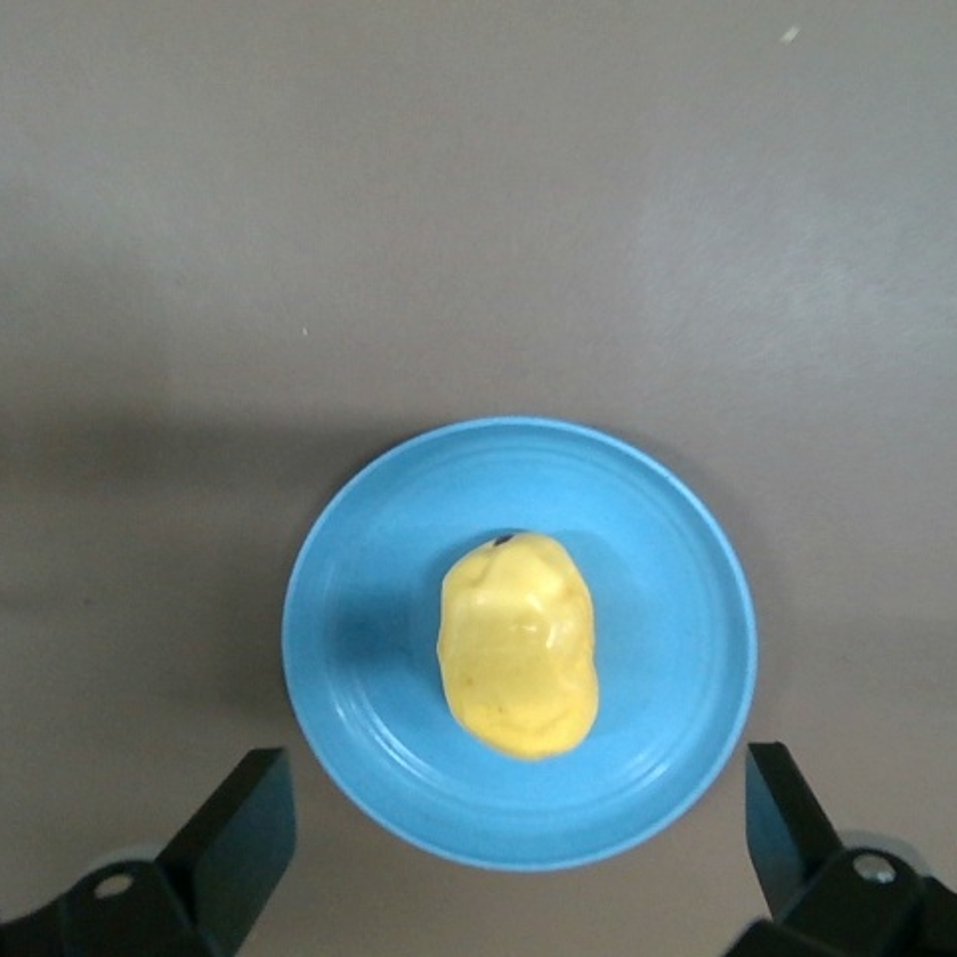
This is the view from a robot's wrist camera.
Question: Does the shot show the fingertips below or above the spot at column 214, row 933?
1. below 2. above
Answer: 2

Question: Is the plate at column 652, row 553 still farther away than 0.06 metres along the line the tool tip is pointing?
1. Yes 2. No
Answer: 1

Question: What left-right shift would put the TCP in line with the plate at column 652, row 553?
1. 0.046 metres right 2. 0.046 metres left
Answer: 1

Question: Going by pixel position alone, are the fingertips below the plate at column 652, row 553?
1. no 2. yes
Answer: 2

